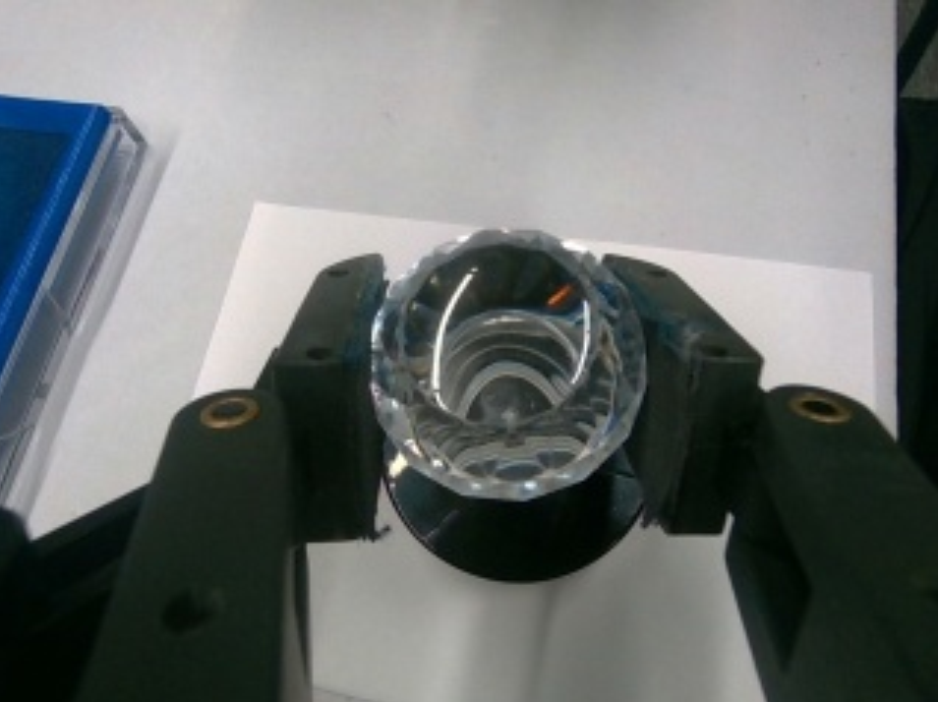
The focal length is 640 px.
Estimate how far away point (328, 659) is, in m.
0.13
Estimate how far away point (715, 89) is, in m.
0.16
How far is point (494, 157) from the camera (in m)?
0.16
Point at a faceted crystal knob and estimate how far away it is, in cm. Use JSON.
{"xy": [553, 390], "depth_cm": 9.2}
